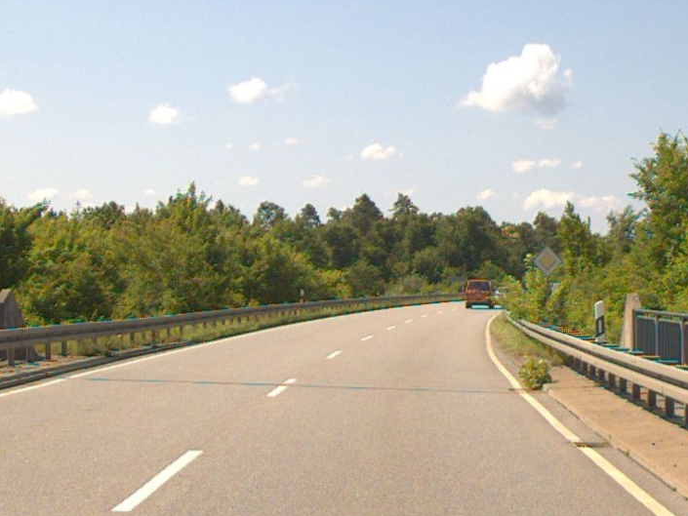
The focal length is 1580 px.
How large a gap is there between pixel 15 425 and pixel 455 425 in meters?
4.94

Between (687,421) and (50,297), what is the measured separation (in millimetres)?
36475

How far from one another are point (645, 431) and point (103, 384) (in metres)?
11.2

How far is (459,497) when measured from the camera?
38.6ft

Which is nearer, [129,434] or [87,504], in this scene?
[87,504]

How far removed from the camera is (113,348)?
34.8 metres

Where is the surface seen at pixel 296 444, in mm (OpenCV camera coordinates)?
(-479, 1774, 15708)

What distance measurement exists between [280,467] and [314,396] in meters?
9.39

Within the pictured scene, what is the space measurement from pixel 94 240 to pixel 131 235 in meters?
5.12

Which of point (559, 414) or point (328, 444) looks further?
point (559, 414)

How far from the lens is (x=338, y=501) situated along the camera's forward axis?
11.4 m

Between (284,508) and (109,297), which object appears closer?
(284,508)

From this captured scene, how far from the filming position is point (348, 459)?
47.0 ft

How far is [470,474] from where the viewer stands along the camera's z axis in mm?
13177

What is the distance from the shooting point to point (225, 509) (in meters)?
11.0

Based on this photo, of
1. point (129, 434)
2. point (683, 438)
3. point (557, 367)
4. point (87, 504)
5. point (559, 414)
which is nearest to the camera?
point (87, 504)

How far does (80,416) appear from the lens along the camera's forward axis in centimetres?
1879

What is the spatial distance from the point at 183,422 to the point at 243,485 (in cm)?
591

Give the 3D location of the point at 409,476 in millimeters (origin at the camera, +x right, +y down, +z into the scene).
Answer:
(544, 1729, 13051)

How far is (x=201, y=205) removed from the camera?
76.1m

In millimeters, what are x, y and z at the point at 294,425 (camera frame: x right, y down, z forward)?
(-563, 1814, 17807)

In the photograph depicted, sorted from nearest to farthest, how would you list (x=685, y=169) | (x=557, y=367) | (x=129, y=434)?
(x=129, y=434)
(x=557, y=367)
(x=685, y=169)

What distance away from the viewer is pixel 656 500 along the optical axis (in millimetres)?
11554
